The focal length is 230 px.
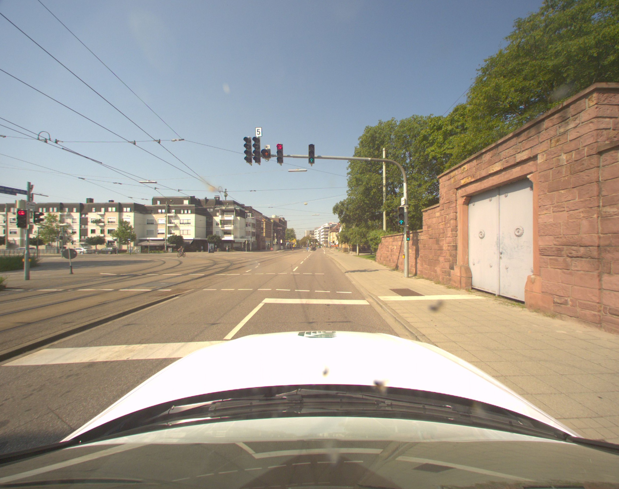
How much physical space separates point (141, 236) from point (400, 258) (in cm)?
7013

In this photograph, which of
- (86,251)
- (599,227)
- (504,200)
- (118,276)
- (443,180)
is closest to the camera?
(599,227)

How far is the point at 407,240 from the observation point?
1023 cm

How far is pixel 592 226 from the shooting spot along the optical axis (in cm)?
374

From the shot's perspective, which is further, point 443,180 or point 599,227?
point 443,180

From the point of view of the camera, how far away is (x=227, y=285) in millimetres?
9285

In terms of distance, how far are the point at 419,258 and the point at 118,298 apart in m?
11.4

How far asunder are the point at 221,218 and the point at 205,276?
189ft

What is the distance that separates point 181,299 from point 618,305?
30.3ft

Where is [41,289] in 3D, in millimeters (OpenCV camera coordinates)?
(-10439, 1737, 8885)

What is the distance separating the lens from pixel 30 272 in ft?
53.3

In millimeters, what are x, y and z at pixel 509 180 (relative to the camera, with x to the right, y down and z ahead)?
(4656, -1485, 5528)

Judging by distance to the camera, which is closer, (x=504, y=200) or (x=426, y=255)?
(x=504, y=200)

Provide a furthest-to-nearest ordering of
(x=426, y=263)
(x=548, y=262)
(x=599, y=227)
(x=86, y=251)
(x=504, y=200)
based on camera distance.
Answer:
(x=86, y=251) > (x=426, y=263) > (x=504, y=200) > (x=548, y=262) > (x=599, y=227)

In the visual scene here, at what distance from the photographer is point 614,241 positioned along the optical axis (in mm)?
3521

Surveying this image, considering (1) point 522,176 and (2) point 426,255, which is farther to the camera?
(2) point 426,255

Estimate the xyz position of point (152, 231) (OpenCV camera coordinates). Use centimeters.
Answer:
(-4311, -323, 6191)

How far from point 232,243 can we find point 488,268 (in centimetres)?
6730

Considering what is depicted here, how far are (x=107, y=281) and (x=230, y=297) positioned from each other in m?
8.07

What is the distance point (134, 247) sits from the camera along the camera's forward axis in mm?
54287

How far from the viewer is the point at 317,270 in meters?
14.3

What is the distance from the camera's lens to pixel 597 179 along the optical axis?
3718mm

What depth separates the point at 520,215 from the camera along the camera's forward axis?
18.0ft
